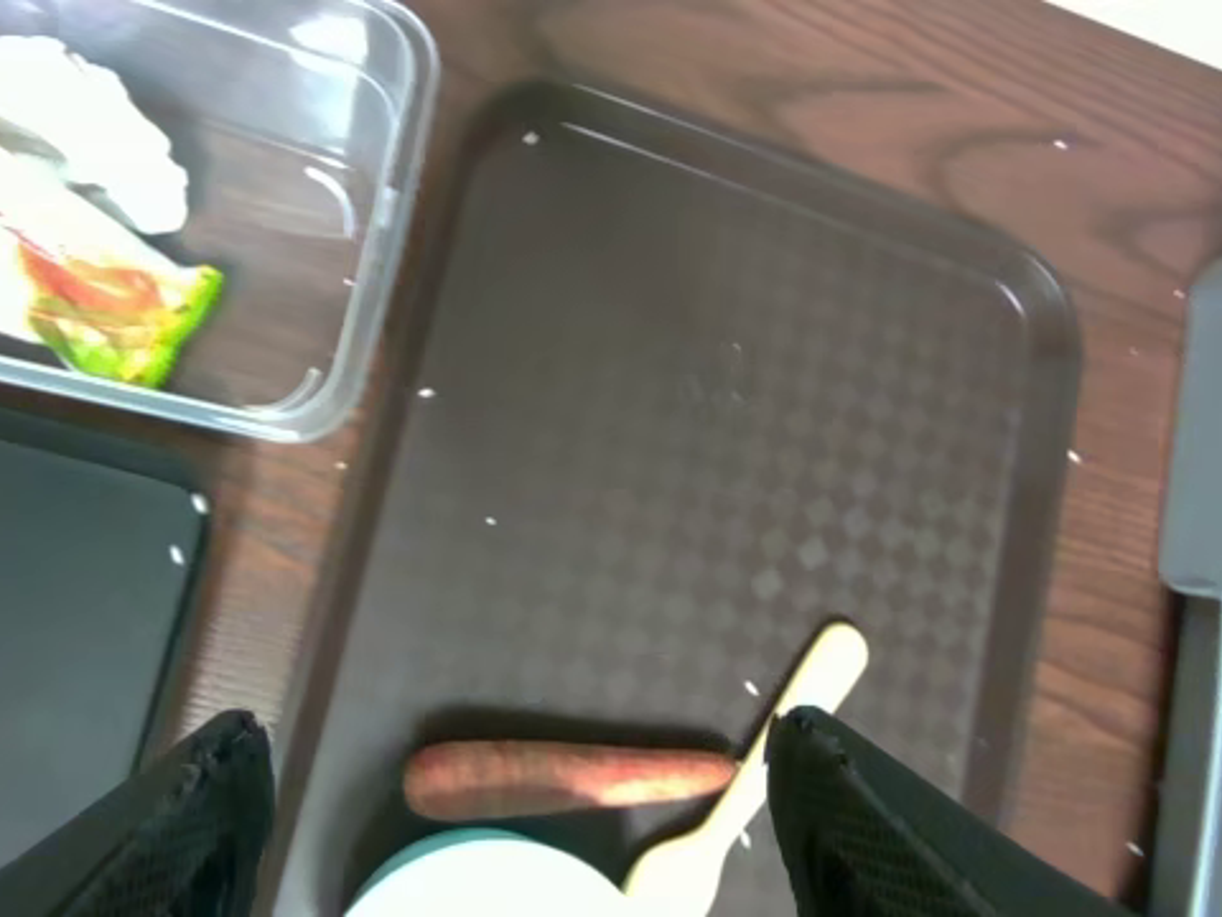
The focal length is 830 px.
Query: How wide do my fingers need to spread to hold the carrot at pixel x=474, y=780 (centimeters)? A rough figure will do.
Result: 2 cm wide.
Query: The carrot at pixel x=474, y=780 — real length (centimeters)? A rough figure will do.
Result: Roughly 13 cm.
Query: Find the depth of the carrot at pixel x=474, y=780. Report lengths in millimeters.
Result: 296 mm from the camera.
